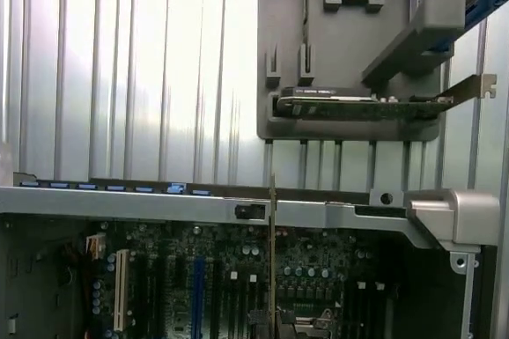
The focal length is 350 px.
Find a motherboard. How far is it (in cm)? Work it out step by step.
Position in the image: (175, 285)
Endpoints: (92, 301), (385, 286)
Span in the image = sqrt((385 - 92)**2 + (301 - 286)**2) = 293 px
Actual span ~ 31.4 cm
Depth = focal length * actual span / span in the image = 350 * 31.4 / 293 = 37.5 cm
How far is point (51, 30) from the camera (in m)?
0.386
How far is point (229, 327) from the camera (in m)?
0.381
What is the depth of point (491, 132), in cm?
40.1
